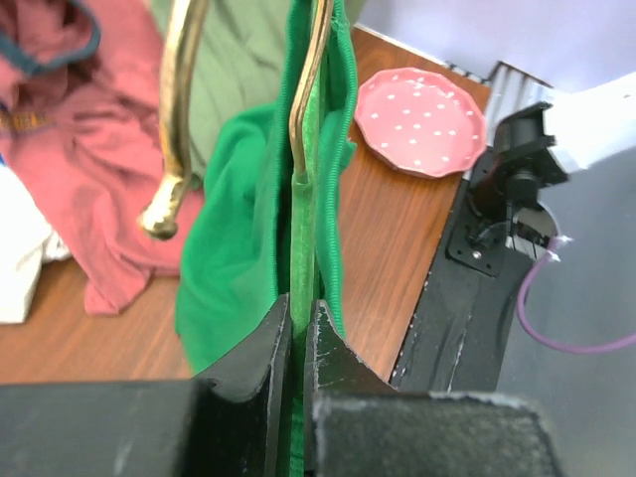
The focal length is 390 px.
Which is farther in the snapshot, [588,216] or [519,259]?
[588,216]

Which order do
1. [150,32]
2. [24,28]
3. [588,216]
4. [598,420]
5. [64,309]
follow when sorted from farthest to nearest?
[588,216], [150,32], [598,420], [64,309], [24,28]

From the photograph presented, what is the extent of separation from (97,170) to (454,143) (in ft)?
1.508

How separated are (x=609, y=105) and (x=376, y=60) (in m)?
0.368

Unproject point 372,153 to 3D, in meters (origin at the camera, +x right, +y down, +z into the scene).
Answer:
(0.067, -0.123, 0.539)

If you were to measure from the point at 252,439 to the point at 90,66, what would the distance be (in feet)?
1.529

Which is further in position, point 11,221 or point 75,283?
point 75,283

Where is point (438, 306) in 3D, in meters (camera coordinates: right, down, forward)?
(0.135, 0.077, 0.457)

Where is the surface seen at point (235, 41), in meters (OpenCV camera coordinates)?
(-0.110, -0.246, 0.472)

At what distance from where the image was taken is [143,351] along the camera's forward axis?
15.26 inches

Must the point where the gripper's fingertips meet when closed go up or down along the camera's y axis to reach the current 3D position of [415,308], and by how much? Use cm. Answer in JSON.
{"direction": "down", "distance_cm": 5.4}

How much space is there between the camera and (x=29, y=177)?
1.213ft

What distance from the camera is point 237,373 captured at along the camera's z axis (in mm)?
78

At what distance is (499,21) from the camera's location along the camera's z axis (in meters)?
0.608

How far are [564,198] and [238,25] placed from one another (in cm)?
50.8

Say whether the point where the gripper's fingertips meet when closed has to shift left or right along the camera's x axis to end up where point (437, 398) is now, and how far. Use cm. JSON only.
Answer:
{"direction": "right", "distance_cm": 1.8}

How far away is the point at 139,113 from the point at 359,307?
12.97 inches

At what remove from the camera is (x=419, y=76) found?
0.596 m

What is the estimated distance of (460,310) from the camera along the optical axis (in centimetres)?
45.8

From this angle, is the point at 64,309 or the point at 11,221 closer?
the point at 11,221

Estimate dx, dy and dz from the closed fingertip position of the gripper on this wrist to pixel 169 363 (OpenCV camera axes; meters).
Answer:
(-0.148, 0.098, 0.239)

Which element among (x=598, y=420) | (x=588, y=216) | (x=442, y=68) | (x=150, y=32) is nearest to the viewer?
(x=598, y=420)

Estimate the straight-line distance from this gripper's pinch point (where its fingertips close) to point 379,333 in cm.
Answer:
30.5

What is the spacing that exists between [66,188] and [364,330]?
336 mm

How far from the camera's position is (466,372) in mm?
426

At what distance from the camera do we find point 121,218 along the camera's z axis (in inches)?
15.78

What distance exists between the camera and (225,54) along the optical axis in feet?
1.505
